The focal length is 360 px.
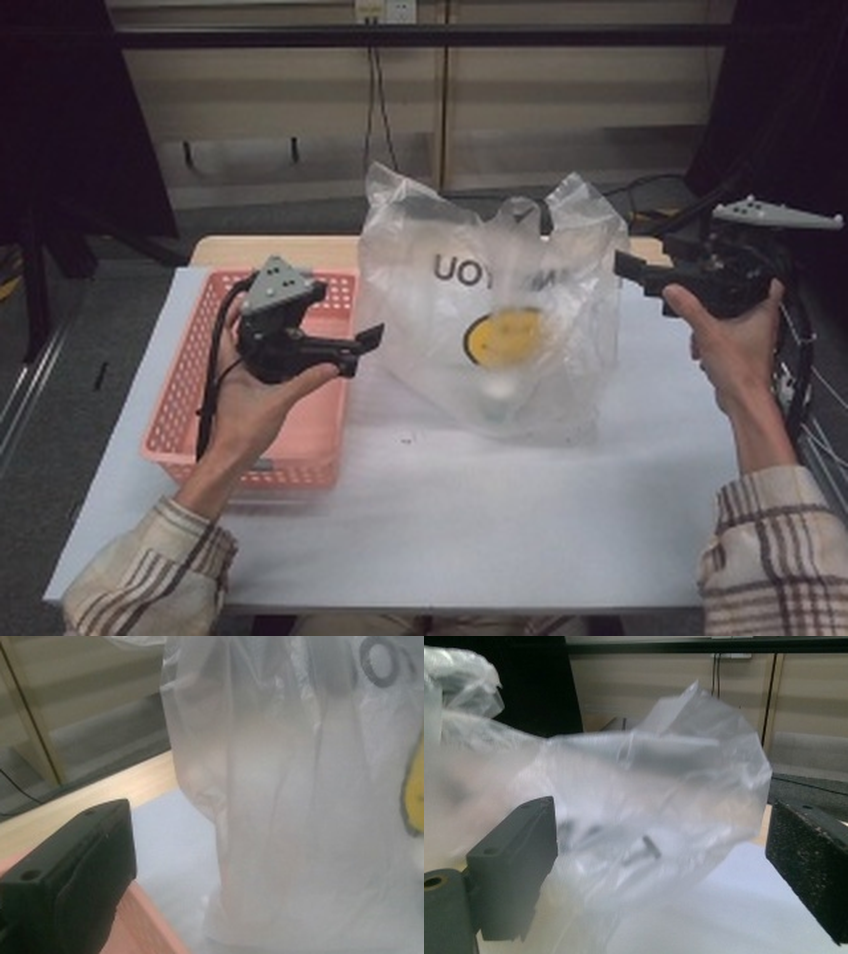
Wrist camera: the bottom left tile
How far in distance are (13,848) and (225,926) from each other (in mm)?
248

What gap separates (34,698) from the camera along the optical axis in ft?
4.415

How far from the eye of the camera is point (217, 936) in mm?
269

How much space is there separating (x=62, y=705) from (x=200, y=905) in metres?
1.343

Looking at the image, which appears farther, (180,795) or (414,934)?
(180,795)

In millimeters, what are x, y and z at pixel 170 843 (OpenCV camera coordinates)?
(-37, 45, 343)

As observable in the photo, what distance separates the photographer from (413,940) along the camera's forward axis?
0.836 feet

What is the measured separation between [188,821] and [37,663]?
3.986ft

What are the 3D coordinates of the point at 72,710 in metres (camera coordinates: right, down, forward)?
(-0.539, -0.332, 1.470)

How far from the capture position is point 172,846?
1.113 feet

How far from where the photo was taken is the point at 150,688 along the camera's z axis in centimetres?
168.2

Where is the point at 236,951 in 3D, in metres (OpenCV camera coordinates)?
(0.019, 0.113, 0.262)

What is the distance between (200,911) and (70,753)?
1.615 metres

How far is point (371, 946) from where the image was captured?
0.254 meters

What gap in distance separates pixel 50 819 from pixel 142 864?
0.154 meters

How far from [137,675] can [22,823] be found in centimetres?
130.6

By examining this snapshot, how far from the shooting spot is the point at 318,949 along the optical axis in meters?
0.258

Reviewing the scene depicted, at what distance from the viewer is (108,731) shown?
1879 mm

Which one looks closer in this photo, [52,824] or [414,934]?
[414,934]

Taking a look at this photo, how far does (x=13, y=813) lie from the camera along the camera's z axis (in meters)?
1.440
